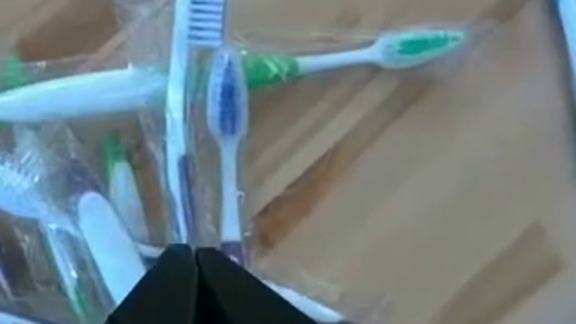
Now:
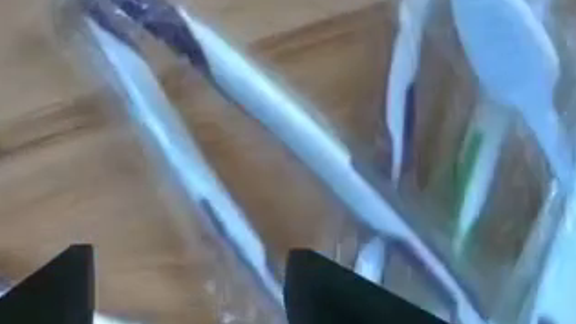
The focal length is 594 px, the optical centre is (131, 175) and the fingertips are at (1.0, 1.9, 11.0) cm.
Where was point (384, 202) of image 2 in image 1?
out of view
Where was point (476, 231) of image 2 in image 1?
[81, 295]
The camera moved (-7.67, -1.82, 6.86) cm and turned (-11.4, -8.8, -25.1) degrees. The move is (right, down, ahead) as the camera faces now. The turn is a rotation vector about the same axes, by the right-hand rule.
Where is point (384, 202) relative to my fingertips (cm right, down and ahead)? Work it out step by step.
Match in image 1: out of view, so can't triangulate
Depth by eye ≈ 14.8 cm
Right of the camera = (x − centre x) × depth ÷ focal length = (384 − 131) × 14.8 ÷ 594 = 6.3 cm
Down from the camera = (y − centre y) × depth ÷ focal length = (202 − 175) × 14.8 ÷ 594 = 0.7 cm
From the fingertips = (right, down, depth) − fingertips = (6.3, 0.7, 14.8) − (1.0, 1.9, 11.0) = (5.3, -1.2, 3.8) cm
Would closing now pinch that exact spot? no
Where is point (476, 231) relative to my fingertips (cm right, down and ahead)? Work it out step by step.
Match in image 1: (81, 295)
Lens distortion: small
With the camera's turn undone = (81, 295) rotated by (11.4, 8.8, 25.1) degrees = (150, 166)
Disparity in x = 150 − 476 = -326 px
Pixels from centre = 150 − 131 = 19 px
Depth = (focal length × move right − pixels from centre × move ahead) ÷ disparity = (594 × (-7.67) − 19 × 6.86) ÷ (-326) = (-4555.98 − 130.34) ÷ (-326) = -4686.32 ÷ (-326) = 14.4 cm
Right of the camera = (x − centre x) × depth ÷ focal length = (476 − 131) × 14.4 ÷ 594 = 8.4 cm
Down from the camera = (y − centre y) × depth ÷ focal length = (231 − 175) × 14.4 ÷ 594 = 1.4 cm
From the fingertips = (right, down, depth) − fingertips = (8.4, 1.4, 14.4) − (1.0, 1.9, 11.0) = (7.4, -0.5, 3.4) cm
Would closing now pinch that exact spot? no
